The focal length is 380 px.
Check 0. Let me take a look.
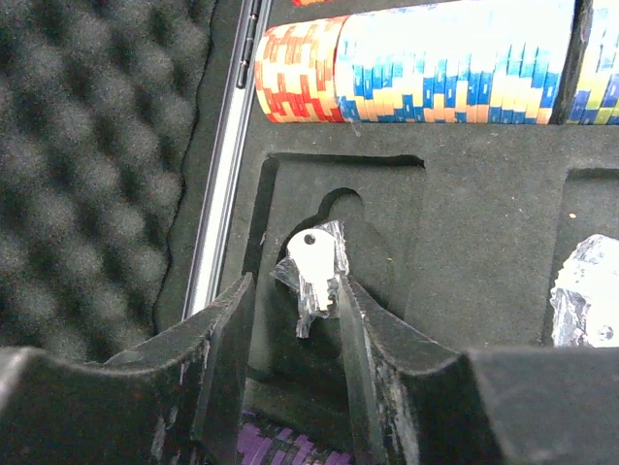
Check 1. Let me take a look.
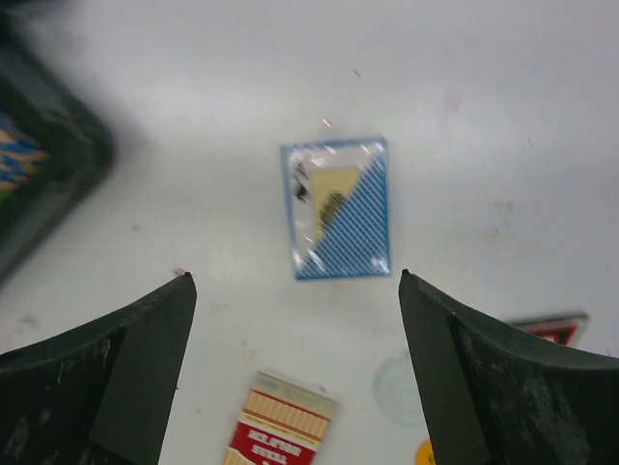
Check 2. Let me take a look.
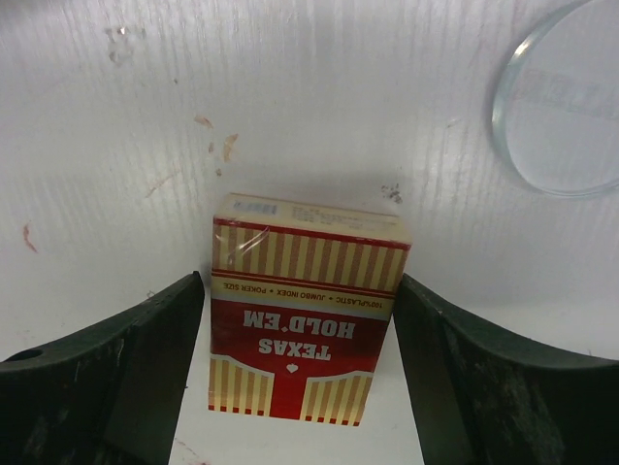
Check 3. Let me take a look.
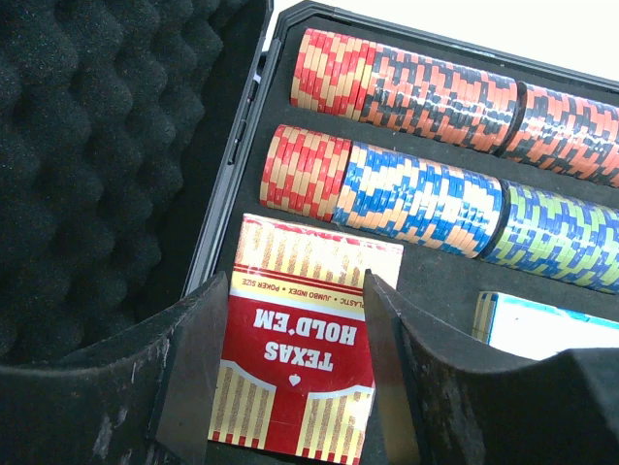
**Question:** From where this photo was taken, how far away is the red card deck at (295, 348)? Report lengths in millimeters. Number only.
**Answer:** 149

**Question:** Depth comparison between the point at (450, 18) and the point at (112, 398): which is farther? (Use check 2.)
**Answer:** point at (450, 18)

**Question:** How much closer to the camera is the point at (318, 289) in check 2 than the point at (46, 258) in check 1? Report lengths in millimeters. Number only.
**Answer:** 172

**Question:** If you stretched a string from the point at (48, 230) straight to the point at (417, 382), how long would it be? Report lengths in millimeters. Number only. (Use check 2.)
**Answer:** 148

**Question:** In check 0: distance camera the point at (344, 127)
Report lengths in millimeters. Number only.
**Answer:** 143

